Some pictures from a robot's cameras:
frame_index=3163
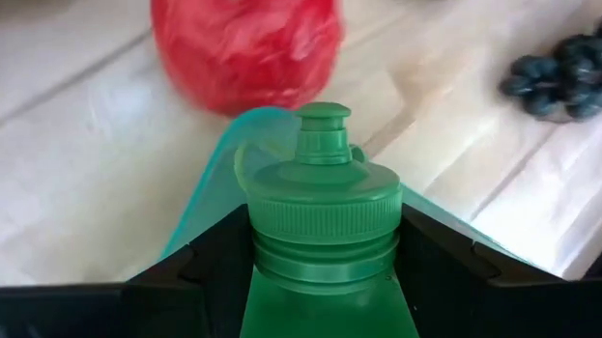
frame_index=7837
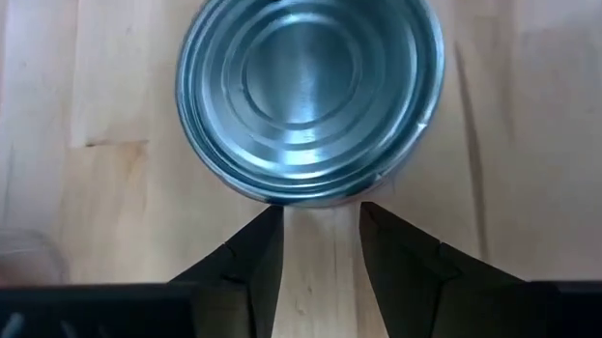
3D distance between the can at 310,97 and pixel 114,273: 4.4 in.
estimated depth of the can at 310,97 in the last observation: 3.8 in.
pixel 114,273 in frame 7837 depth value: 5.2 in.
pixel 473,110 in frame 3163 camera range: 9.1 in.
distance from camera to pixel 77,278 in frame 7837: 5.4 in.
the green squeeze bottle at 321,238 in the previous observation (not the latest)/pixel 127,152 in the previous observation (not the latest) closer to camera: The green squeeze bottle at 321,238 in the previous observation (not the latest).
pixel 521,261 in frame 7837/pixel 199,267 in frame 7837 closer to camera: Pixel 199,267 in frame 7837.
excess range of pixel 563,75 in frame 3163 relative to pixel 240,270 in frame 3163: 5.9 in.
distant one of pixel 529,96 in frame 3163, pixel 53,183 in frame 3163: Pixel 529,96 in frame 3163.
